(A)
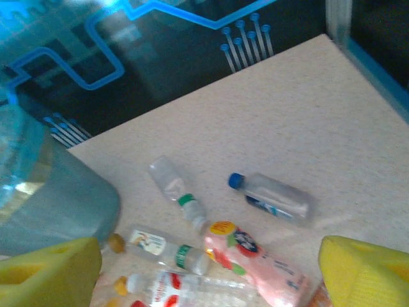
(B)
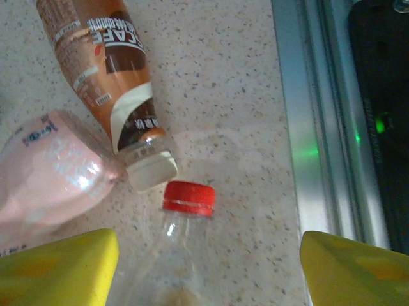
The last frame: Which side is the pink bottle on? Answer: left
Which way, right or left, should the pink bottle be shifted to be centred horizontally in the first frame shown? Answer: left
